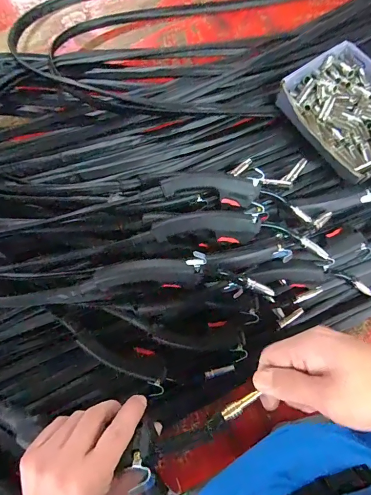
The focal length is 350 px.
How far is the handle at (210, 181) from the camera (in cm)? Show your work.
Edges: (161, 181), (259, 194)
True size ≈ 16.7 cm
Size in pixels = √((259 - 161)² + (194 - 181)²) = 99 px
Distance from the camera = focal length × true size / size in pixels = 350 × 16.7 / 99 = 59.0 cm
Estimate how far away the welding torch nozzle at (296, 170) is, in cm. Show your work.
Edges: (307, 160), (286, 181)
True size ≈ 5.3 cm
Size in pixels = √((307 - 286)² + (181 - 160)²) = 30 px
Distance from the camera = focal length × true size / size in pixels = 350 × 5.3 / 30 = 61.8 cm
